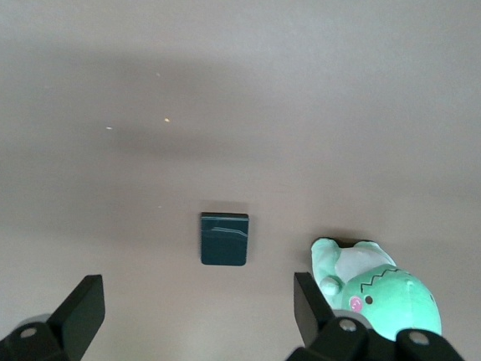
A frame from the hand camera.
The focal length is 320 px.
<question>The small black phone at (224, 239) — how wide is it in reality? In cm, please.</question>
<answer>roughly 7.2 centimeters</answer>
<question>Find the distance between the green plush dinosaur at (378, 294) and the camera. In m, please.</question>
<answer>The green plush dinosaur at (378, 294) sits about 0.346 meters away.</answer>
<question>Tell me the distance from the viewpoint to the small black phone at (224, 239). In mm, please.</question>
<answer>Estimated at 490 millimeters.</answer>
